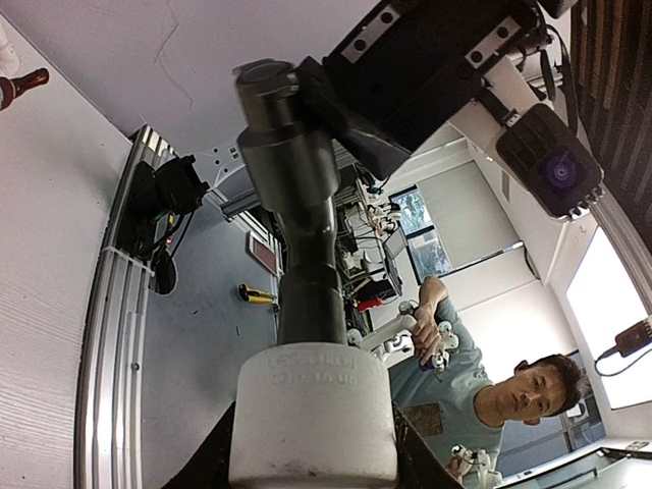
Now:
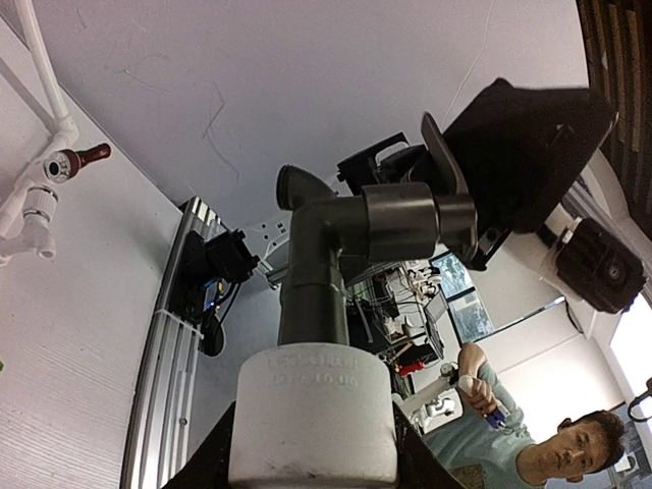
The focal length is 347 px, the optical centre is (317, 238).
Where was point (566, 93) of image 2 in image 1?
moved
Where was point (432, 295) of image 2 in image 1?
[391, 232]
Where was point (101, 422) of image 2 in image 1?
[49, 374]
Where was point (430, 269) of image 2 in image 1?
[390, 205]
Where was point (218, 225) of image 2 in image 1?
[170, 155]
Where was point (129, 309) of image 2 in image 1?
[74, 248]
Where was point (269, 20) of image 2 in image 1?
out of view
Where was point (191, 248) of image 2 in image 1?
[140, 179]
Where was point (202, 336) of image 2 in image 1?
[152, 273]
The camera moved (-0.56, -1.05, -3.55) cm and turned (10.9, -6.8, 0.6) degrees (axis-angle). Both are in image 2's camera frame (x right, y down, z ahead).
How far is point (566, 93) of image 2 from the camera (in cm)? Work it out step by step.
Match in image 1: it moved, so can't triangulate
Depth ≈ 9.2 cm
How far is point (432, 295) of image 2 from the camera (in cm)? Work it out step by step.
Match in image 1: (391, 232)
Lens distortion: small
Corrected for the turn = (391, 232) rotated by (-10.9, 6.8, -0.6) degrees = (437, 299)
Disparity in x = 437 - 432 = 5 px, too small to triangulate
Depth ≈ 293.3 cm
